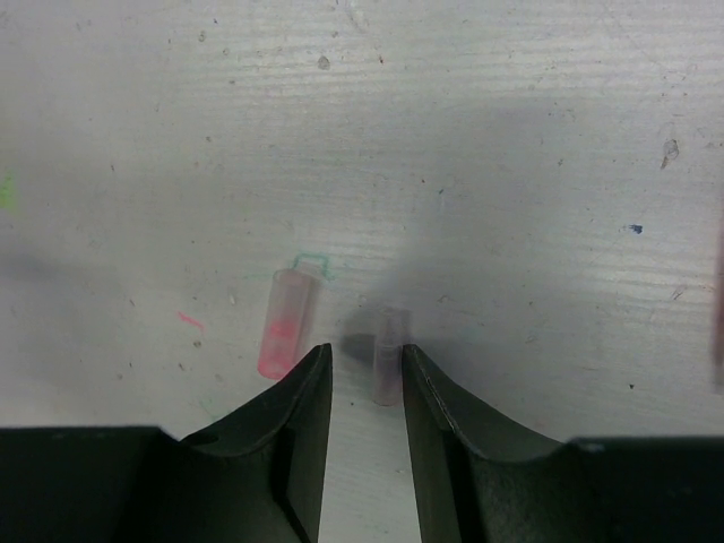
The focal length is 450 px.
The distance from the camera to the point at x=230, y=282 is 16.4 cm.
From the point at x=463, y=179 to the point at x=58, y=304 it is 18.2 cm.
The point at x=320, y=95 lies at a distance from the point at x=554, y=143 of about 6.9 cm.
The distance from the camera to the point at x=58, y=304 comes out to 19.5 cm.
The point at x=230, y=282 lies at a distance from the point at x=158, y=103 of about 6.6 cm.
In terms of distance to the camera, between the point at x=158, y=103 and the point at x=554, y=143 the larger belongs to the point at x=158, y=103.
